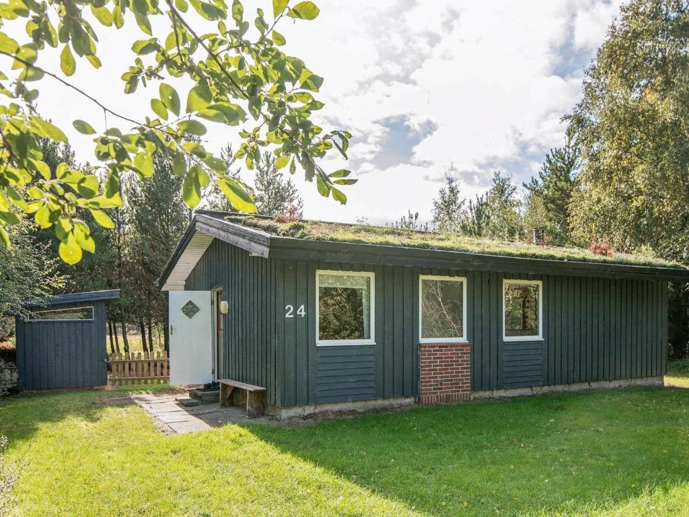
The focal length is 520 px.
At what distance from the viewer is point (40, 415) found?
7.64 metres

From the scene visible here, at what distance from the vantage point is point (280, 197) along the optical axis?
23.5 m

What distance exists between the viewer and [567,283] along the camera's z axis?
9719 millimetres

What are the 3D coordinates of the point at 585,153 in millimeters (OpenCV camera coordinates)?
(7579, -3309, 16203)

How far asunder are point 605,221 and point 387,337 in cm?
1088

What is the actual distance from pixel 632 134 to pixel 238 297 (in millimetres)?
12671

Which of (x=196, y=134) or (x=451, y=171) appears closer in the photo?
(x=196, y=134)

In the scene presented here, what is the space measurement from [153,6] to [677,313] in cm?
1863

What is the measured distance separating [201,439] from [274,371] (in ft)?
4.98

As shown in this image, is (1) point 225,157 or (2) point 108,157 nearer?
(2) point 108,157

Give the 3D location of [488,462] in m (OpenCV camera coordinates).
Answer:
(1.42, 2.02, 5.11)

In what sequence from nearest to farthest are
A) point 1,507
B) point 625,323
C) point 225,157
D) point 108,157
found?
point 108,157 → point 1,507 → point 625,323 → point 225,157

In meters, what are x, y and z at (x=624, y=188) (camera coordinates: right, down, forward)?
(8.31, -2.07, 15.32)

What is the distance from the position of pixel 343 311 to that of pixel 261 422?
6.30ft

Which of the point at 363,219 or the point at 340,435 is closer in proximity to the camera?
the point at 340,435

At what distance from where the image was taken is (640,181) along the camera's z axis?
14273mm

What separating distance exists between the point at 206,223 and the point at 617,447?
6.66 metres

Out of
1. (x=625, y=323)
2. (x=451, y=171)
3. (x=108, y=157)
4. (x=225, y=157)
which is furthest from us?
(x=451, y=171)

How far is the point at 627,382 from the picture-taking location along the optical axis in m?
10.5

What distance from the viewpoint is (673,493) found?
4.27 meters

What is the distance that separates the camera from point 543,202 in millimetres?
24859

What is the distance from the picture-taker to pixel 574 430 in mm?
6453

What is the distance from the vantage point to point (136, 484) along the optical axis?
453 centimetres
